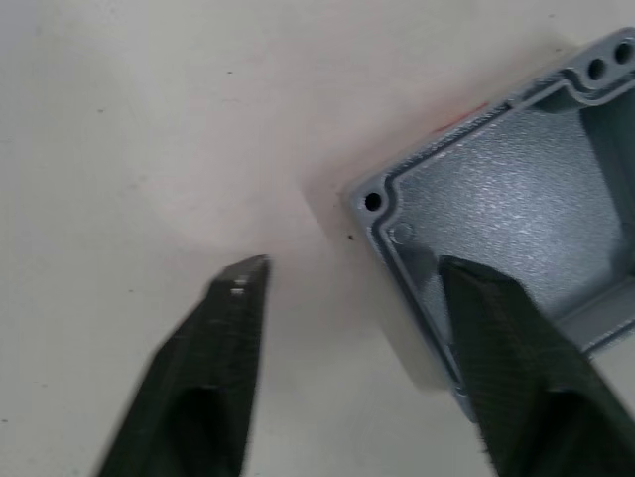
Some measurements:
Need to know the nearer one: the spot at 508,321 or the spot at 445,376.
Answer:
The spot at 508,321.
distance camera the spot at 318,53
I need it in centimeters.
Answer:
9.5 cm.
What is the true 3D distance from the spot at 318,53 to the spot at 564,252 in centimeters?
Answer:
8.5 cm.
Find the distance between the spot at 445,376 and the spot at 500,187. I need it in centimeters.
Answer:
5.1 cm.
